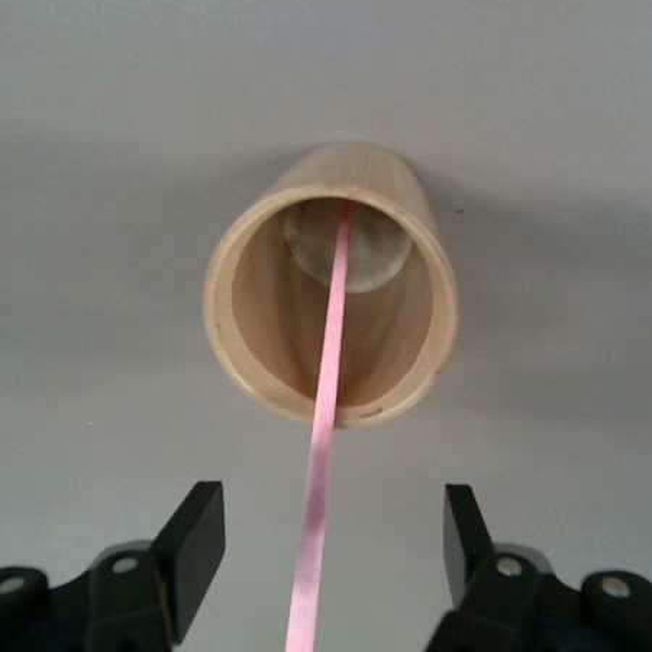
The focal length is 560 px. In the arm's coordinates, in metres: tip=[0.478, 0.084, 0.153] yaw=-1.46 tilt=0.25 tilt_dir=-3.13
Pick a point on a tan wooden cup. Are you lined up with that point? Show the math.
Tan wooden cup: at (265, 289)
Spot straight below the gripper: (337, 510)
Error right in the picture ≈ -0.034 m
Error up in the picture ≈ 0.040 m
Picture right, in the arm's axes = (cos(yaw), sin(yaw)) = (cos(-1.46), sin(-1.46)) = (0.111, -0.994)
Picture up, in the arm's axes = (-sin(yaw), cos(yaw)) = (0.994, 0.111)
Move = error right × picture right + error up × picture up = -0.034 × (0.111, -0.994) + 0.040 × (0.994, 0.111) = (0.036, 0.038) m
New position = tip + move = (0.478, 0.084) + (0.036, 0.038) = (0.514, 0.122) m
Distance to move = √(0.036² + 0.038²) = 0.052 m
Lined up (within 0.02 m)? 0.052 ≥ 0.02, so no
